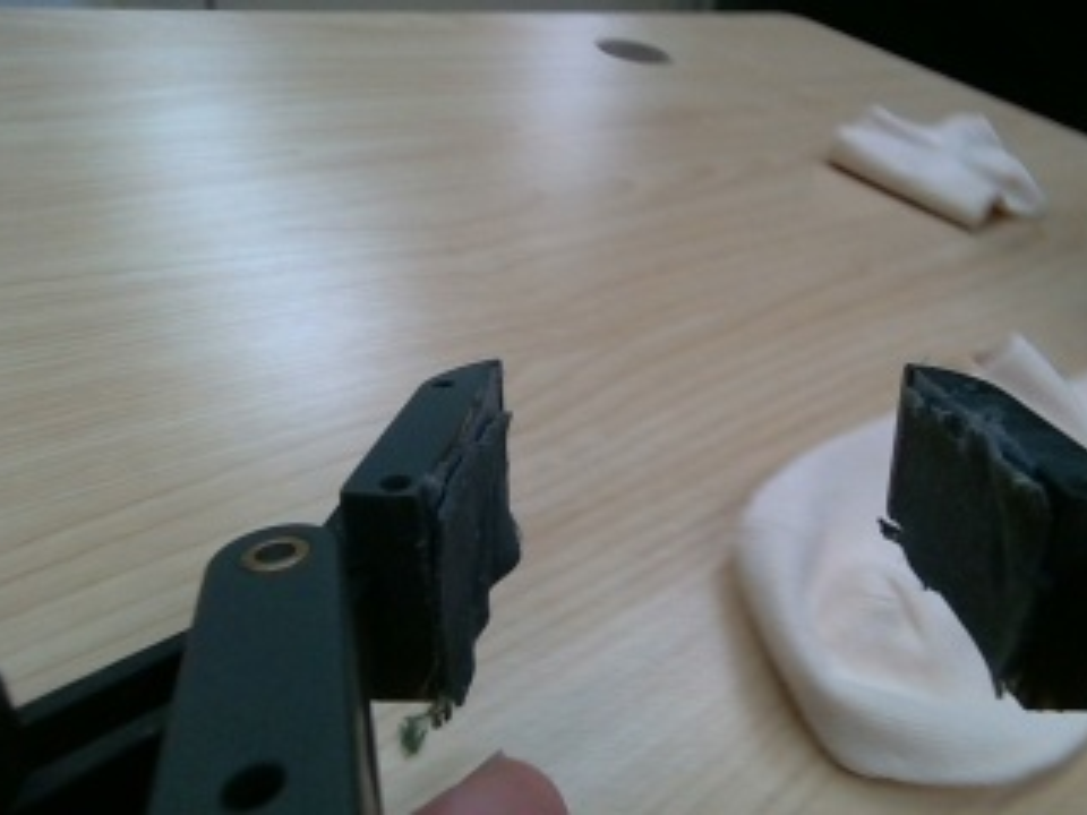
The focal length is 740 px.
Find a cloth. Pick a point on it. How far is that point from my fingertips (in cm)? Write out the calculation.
Where the fingertips would meet: at (691, 456), depth ≈ 11.4 cm
Cloth: at (946, 164), depth ≈ 35.6 cm
Forward = object depth − fingertip depth = 35.6 − 11.4 = 24.2 cm
Right of the fingertips ≈ 14.4 cm
Down from the fingertips ≈ -12.6 cm
Distance = √(forward² + right² + down²) = √(24.2² + 14.4² + (-12.6)²) = 30.9 cm
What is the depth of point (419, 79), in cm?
36.3
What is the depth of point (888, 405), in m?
0.220
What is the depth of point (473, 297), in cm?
22.5
